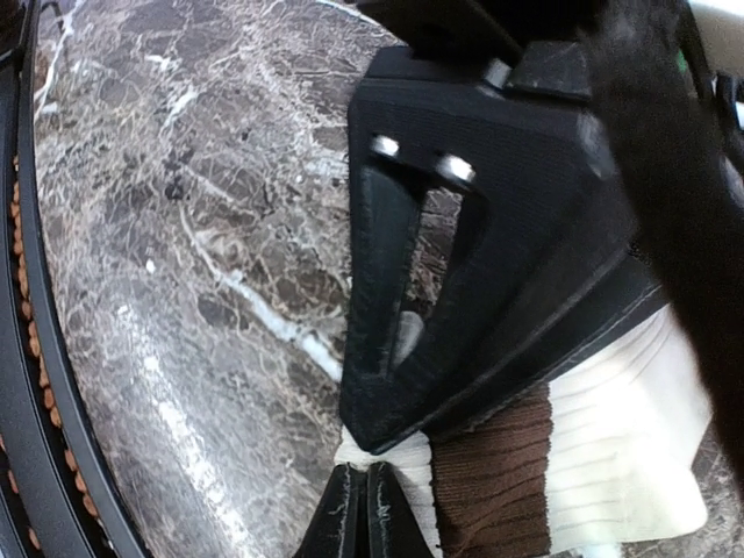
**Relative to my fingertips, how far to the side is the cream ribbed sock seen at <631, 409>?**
right by 96 mm

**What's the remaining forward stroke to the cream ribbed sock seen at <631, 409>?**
22 mm

